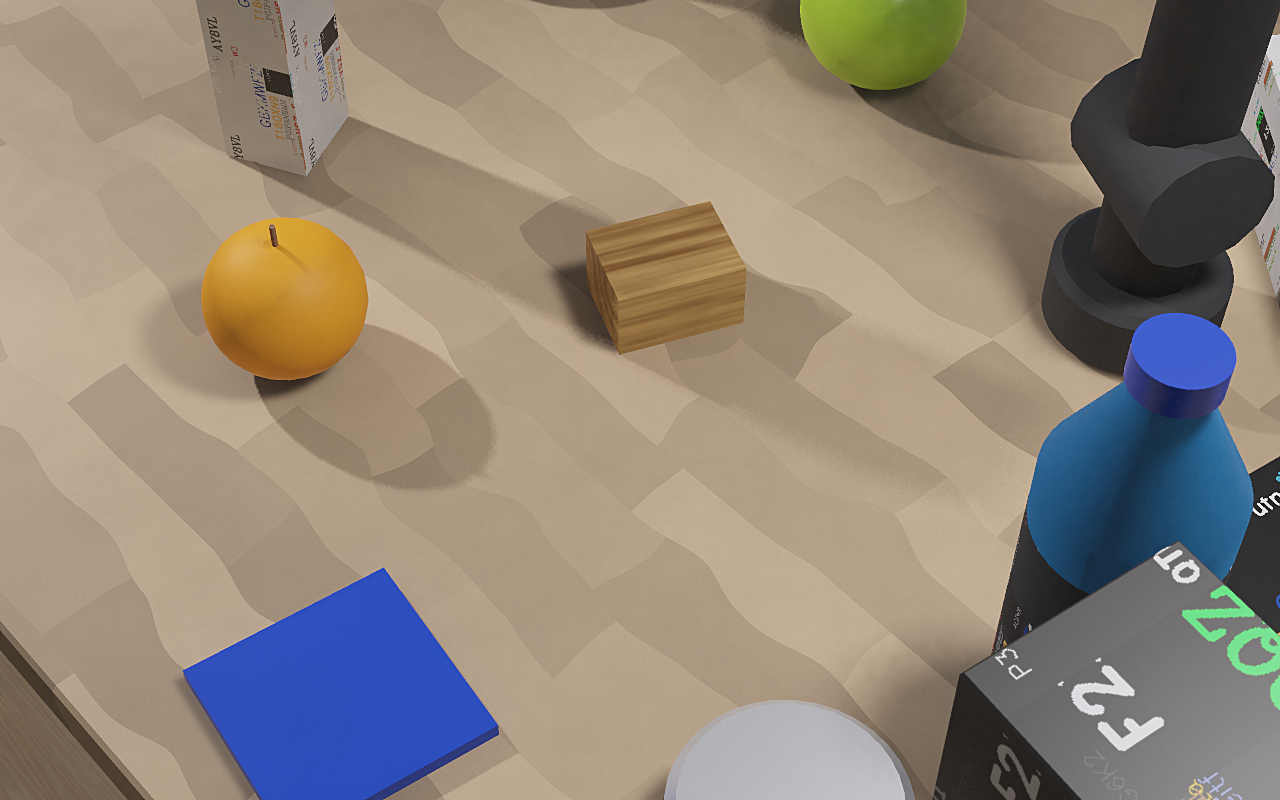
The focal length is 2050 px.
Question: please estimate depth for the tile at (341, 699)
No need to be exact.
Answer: It's roughly 29 inches from the lens.

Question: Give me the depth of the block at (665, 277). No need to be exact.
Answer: Around 33 inches.

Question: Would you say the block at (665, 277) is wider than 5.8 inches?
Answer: no

